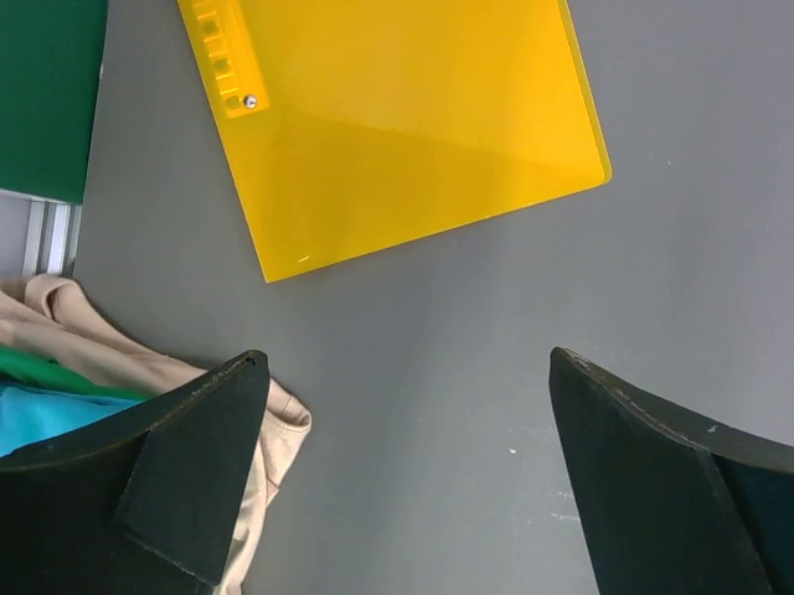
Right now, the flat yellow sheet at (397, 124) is 0.217 meters from the gripper tips.
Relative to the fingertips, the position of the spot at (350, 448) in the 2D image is lower.
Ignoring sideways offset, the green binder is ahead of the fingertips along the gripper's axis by 0.197 meters.
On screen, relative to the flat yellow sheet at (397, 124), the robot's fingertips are lower.
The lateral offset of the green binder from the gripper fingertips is 0.215 meters to the left.
